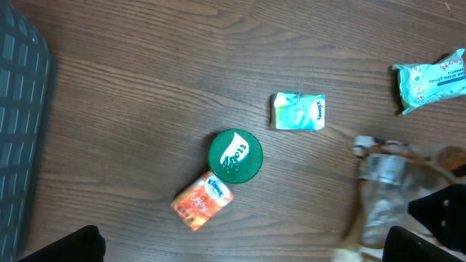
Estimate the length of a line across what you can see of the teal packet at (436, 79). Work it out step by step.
Actual span: about 9.4 cm
Endpoints: (400, 89), (465, 73)
Span in the image = sqrt((465 - 400)^2 + (89 - 73)^2) = 67 px
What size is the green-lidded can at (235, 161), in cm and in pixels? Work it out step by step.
Actual span: about 6.3 cm
Endpoints: (235, 129), (235, 183)
Span in the image = 183 - 129 = 54 px
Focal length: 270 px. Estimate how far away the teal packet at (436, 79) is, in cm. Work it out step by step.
Distance = focal length * actual span / span in the image = 270 * 9.4 / 67 = 37.9 cm
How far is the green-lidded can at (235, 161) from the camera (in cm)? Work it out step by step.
Distance = focal length * actual span / span in the image = 270 * 6.3 / 54 = 31.5 cm
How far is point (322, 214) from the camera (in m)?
0.410
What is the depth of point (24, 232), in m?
0.358
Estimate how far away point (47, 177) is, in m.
0.368
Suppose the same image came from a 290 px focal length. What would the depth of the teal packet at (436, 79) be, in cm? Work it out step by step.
Distance = focal length * actual span / span in the image = 290 * 9.4 / 67 = 40.7 cm
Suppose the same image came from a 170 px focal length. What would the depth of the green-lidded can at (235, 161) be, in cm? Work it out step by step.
Distance = focal length * actual span / span in the image = 170 * 6.3 / 54 = 19.8 cm
